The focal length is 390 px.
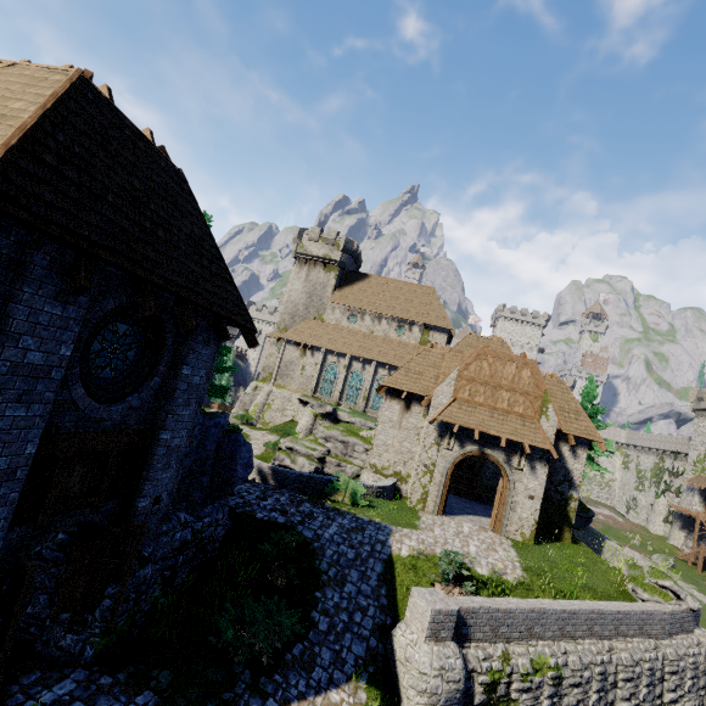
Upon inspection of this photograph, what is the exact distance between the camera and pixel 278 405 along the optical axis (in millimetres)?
43683

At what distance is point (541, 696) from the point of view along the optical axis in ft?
38.2

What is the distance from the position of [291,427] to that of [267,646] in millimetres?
29518

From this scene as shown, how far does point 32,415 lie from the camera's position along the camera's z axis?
227 inches

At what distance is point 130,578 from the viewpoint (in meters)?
8.45

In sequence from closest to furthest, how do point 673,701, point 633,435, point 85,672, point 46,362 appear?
point 46,362, point 85,672, point 673,701, point 633,435

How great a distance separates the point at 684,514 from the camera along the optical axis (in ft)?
178

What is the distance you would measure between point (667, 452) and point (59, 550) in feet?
274

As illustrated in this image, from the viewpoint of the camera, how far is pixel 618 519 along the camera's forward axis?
6703cm

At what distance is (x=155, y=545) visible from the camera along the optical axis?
9283mm

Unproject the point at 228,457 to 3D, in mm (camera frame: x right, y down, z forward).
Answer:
(-3993, 3344, 12689)

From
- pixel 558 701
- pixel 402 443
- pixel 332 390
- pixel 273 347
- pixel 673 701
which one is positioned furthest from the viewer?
pixel 273 347

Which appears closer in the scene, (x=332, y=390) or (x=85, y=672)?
(x=85, y=672)

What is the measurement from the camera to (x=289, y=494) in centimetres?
1687

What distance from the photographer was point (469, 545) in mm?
16497

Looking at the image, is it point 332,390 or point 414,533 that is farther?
point 332,390

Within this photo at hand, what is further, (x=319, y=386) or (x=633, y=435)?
(x=633, y=435)

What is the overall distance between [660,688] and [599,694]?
361 cm

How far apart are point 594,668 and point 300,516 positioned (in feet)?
36.1

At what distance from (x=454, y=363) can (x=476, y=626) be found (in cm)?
1536

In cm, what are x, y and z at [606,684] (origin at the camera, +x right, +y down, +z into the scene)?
(849, 1108, 1290)

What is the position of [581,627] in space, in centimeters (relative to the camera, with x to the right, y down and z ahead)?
(777, 933, 1313)

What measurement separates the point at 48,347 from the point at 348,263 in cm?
4626
